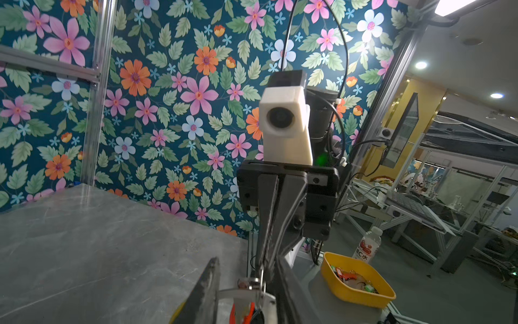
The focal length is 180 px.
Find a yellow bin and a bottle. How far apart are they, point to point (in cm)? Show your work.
Yellow bin: at (348, 294), depth ≈ 60.7 cm
Bottle: at (367, 247), depth ≈ 79.6 cm
Offset in the image plane ≈ 20.1 cm
Depth offset = 79.6 - 60.7 = 18.9 cm
Distance = sqrt(offset in the image plane^2 + depth offset^2) = sqrt(20.1^2 + 18.9^2) = 27.6 cm
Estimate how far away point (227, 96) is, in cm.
69.2
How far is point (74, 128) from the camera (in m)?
0.663
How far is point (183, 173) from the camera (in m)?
0.772
